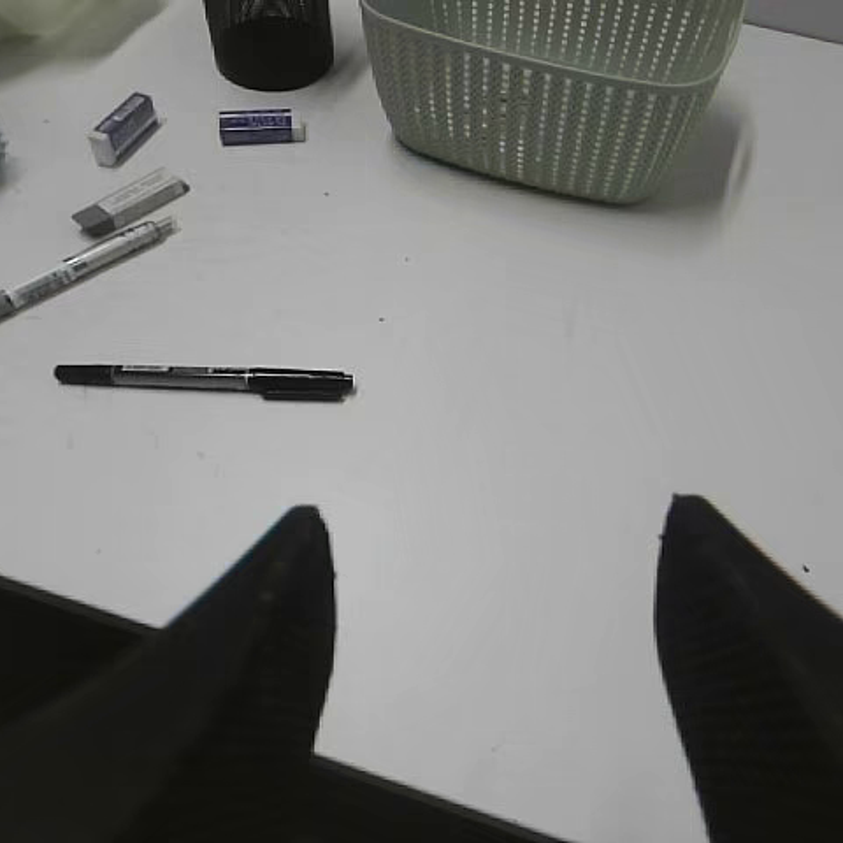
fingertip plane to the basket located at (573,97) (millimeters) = 372
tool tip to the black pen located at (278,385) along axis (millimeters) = 275
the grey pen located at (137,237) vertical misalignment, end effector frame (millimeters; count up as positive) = -43
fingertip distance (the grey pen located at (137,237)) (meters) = 0.402
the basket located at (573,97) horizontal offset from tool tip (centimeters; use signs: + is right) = 4.4
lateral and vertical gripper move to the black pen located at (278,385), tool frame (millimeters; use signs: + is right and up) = [-101, -94]
